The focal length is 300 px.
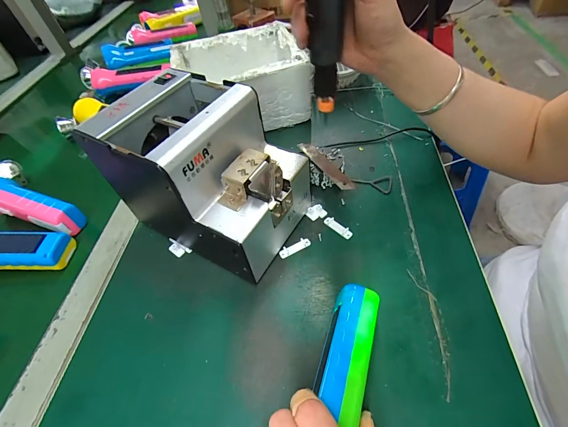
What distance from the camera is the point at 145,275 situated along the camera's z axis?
0.331m

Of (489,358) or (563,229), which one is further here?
(489,358)

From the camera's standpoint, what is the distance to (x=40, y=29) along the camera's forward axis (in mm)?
703

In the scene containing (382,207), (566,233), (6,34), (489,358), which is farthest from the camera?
(6,34)

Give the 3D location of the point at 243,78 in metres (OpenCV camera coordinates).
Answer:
(-0.054, -0.180, 0.394)

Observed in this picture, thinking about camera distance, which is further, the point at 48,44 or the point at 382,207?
the point at 48,44

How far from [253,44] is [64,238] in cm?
40.9

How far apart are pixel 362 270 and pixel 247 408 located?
0.165m

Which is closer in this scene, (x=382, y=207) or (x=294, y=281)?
(x=294, y=281)

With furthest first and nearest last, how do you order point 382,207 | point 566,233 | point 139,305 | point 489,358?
point 382,207, point 139,305, point 489,358, point 566,233

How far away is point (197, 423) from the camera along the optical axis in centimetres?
24.0

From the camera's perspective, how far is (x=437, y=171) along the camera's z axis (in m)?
0.398

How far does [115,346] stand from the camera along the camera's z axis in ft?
0.931

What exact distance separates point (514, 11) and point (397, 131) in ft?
7.999

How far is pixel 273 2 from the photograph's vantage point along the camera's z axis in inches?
27.35

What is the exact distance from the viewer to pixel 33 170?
0.583 m

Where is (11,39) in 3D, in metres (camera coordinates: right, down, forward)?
(-0.661, -0.421, 0.720)

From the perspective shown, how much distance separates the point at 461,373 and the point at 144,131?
1.159ft

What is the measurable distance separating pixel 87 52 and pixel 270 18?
25.13 inches

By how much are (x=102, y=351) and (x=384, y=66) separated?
0.385 metres

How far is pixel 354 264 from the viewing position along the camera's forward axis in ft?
1.043

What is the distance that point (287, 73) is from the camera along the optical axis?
1.348ft

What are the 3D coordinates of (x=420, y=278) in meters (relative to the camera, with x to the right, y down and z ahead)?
(0.138, 0.066, 0.300)
